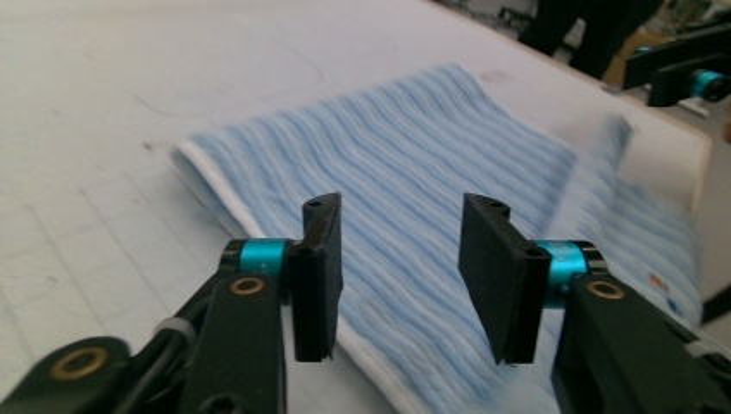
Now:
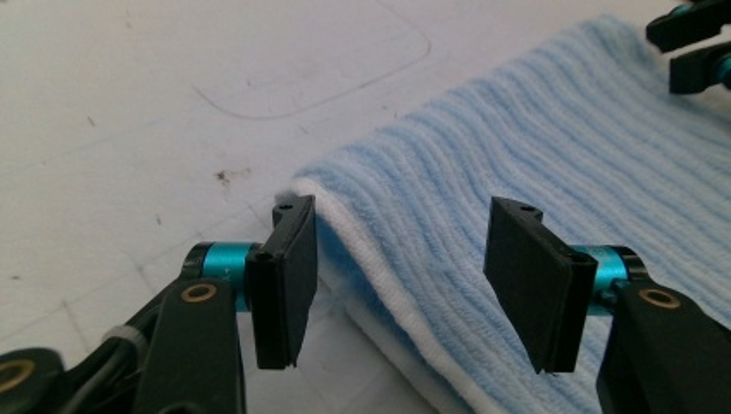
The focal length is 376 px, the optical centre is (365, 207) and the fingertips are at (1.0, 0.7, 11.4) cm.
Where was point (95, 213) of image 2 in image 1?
[55, 161]
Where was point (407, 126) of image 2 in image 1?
[273, 118]
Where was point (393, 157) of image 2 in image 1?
[252, 133]
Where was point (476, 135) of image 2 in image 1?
[326, 128]
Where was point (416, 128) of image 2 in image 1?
[278, 119]
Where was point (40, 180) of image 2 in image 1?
[18, 142]
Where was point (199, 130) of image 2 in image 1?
[135, 120]
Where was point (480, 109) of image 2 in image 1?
[338, 114]
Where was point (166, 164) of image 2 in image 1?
[109, 138]
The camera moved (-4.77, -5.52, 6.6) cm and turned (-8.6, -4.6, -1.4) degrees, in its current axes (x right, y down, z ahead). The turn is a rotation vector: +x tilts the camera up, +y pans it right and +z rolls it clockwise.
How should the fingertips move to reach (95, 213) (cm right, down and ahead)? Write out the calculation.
Match in image 1: (55, 161)
Lens distortion: small
Without the rotation = (55, 161) rotated by (8.6, 4.6, 1.4) degrees = (96, 100)
Parallax in y = 100 - 213 = -113 px
Pixels from centre = 100 - 207 = -107 px
Depth = (focal length · move down - pixels from centre · move ahead) / parallax = (376 · (-5.52) - (-107) · 6.6) / (-113) = (-2075.52 - (-706.2)) / (-113) = -1369.32 / (-113) = 12.1 cm
Right of the camera = (x - centre x) · depth / focal length = (95 - 365) · 12.1 / 376 = -8.7 cm
Down from the camera = (y - centre y) · depth / focal length = (213 - 207) · 12.1 / 376 = 0.2 cm
From the fingertips = (right, down, depth) - fingertips = (-8.7, 0.2, 12.1) - (1.0, 0.7, 11.4) = (-9.7, -0.5, 0.7) cm
Between the fingers? no
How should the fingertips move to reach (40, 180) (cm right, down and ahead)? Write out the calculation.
Match in image 1: (18, 142)
Lens distortion: small
Without the rotation = (18, 142) rotated by (8.6, 4.6, 1.4) degrees = (61, 80)
Parallax in y = 80 - 180 = -100 px
Pixels from centre = 80 - 207 = -127 px
Depth = (focal length · move down - pixels from centre · move ahead) / parallax = (376 · (-5.52) - (-127) · 6.6) / (-100) = (-2075.52 - (-838.2)) / (-100) = -1237.32 / (-100) = 12.4 cm
Right of the camera ≈ -10.9 cm
Down from the camera ≈ -0.9 cm
From the fingertips = (right, down, depth) - fingertips = (-10.9, -0.9, 12.4) - (1.0, 0.7, 11.4) = (-11.9, -1.6, 1.0) cm
Between the fingers? no
